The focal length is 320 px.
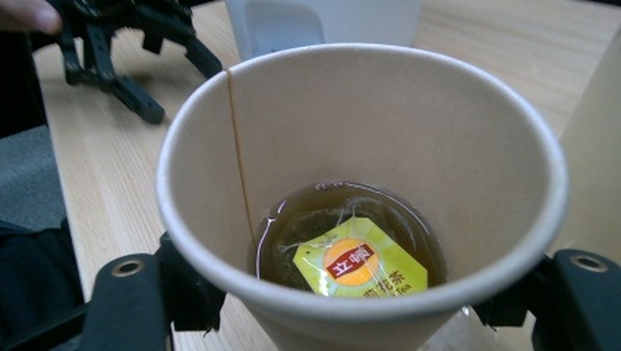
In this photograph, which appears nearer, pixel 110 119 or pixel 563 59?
pixel 110 119

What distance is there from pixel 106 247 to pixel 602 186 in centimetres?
23.9

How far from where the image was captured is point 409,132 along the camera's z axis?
0.351 feet

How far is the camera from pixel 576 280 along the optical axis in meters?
0.06

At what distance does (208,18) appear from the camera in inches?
17.14

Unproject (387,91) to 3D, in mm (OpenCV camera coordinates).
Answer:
(25, -27, 102)

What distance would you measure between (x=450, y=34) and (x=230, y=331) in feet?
1.20

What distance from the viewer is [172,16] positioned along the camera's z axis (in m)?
0.29

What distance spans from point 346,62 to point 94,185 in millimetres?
198

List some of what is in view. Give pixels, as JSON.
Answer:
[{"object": "yellow tea-bag packet", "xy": [359, 263]}]

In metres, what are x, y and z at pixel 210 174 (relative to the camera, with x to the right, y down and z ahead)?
(-0.027, 0.000, 0.085)

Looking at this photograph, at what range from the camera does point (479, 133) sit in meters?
0.08

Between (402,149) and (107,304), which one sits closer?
(107,304)

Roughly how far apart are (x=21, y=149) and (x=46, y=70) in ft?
4.41

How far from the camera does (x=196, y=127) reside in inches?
3.10

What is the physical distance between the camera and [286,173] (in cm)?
12.6

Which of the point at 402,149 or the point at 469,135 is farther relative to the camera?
the point at 402,149

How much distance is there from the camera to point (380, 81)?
0.331ft
